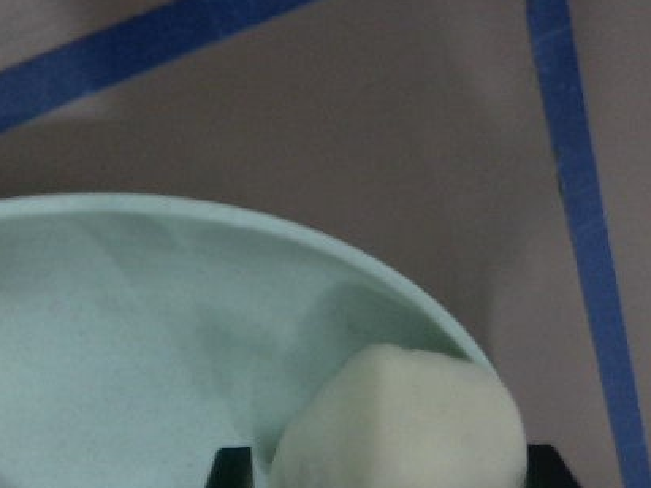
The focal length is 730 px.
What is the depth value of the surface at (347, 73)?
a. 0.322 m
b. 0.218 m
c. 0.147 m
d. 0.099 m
c
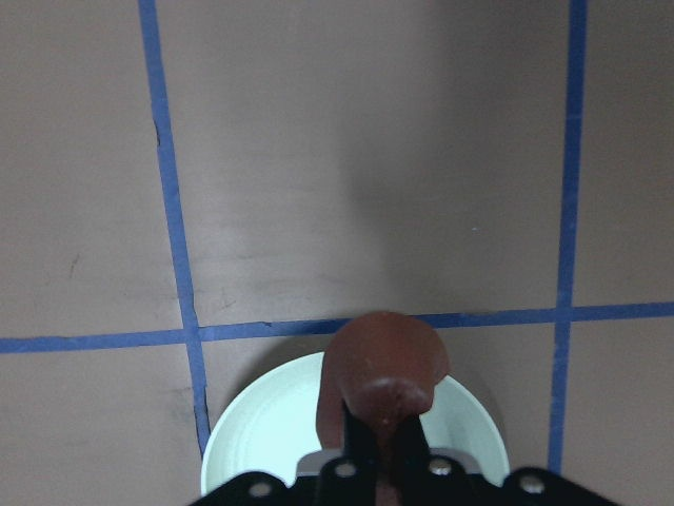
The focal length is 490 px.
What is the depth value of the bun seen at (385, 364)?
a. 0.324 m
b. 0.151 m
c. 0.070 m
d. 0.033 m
b
